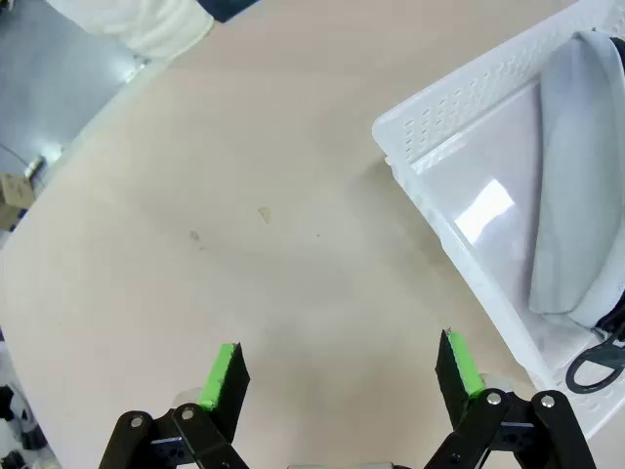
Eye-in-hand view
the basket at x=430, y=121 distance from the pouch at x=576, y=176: 12.9 cm.
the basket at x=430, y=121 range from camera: 20.4 cm.
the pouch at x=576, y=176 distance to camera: 21.2 cm.
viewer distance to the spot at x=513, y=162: 23.5 cm.
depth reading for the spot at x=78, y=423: 27.9 cm.
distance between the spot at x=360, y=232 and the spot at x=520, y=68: 17.4 cm.
